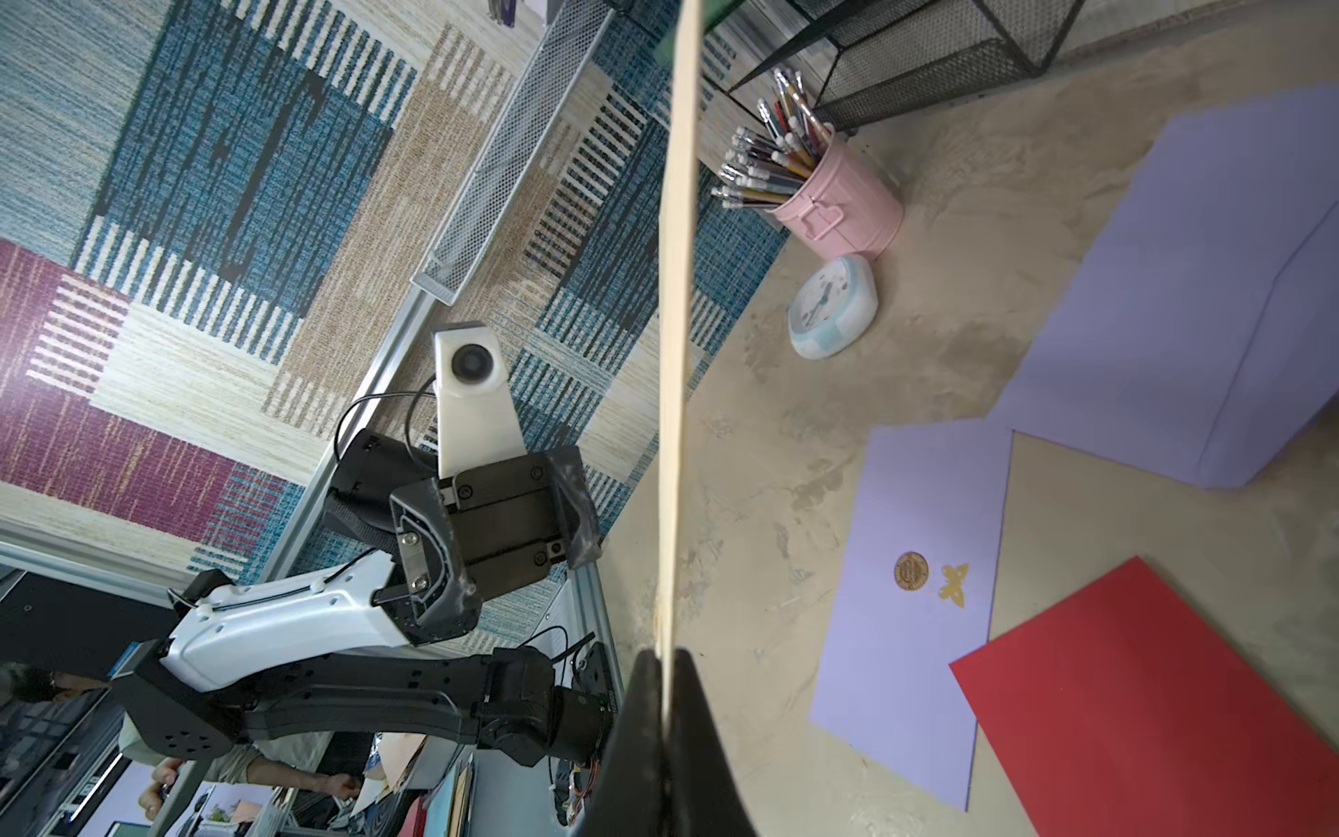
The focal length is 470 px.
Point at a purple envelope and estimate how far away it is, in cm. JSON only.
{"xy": [909, 608], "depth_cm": 31.8}
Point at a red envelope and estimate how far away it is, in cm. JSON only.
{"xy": [1141, 734], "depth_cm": 21.0}
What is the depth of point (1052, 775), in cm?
22.7
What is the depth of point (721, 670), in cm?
43.4
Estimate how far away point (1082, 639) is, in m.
0.24
